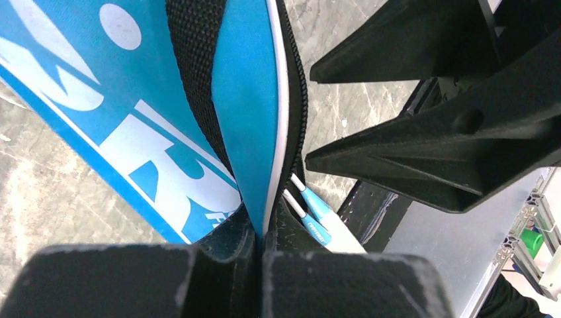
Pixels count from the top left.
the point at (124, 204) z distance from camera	0.259 m
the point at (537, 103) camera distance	0.077 m
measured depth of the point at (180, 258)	0.034 m
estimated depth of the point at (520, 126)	0.081 m
